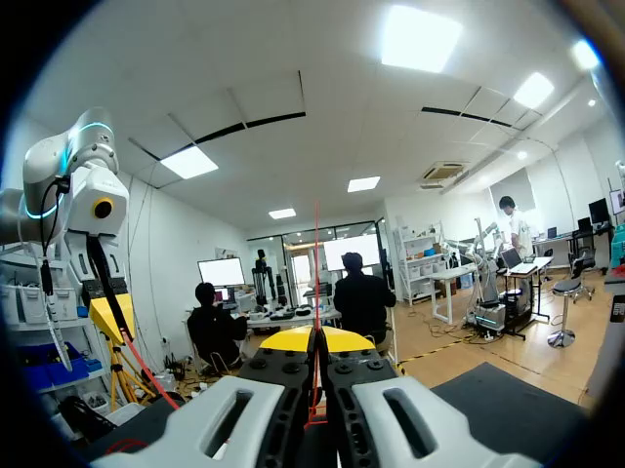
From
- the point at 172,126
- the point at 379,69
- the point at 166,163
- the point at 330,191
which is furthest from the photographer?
the point at 330,191

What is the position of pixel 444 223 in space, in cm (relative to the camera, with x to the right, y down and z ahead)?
(321.2, -37.4, 449.0)

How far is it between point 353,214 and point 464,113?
4.25 metres

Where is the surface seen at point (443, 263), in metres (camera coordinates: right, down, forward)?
(2.988, 0.598, 4.203)

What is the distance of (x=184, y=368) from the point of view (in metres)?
1.89

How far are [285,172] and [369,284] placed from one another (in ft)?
6.91

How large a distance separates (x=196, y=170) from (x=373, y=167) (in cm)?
265.6

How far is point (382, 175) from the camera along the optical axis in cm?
350.9

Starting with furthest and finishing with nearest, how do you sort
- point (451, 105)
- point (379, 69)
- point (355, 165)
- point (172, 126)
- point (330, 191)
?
1. point (330, 191)
2. point (355, 165)
3. point (451, 105)
4. point (172, 126)
5. point (379, 69)

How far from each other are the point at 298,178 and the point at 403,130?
1.82 m

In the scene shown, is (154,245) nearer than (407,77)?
No

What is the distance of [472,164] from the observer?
3.04m

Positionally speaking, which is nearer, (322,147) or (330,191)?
(322,147)

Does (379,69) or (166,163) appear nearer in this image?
(379,69)

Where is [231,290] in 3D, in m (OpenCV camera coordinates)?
(-1.097, 0.660, 2.418)

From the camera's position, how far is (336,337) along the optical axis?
0.09 m

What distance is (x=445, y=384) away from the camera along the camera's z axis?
0.42m

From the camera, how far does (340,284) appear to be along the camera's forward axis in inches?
68.47

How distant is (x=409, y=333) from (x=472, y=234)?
3.60 meters

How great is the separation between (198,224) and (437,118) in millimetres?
4351

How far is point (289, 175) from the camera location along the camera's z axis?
307.5 centimetres

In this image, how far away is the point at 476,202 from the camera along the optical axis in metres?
4.49

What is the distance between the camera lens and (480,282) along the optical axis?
2.03 metres
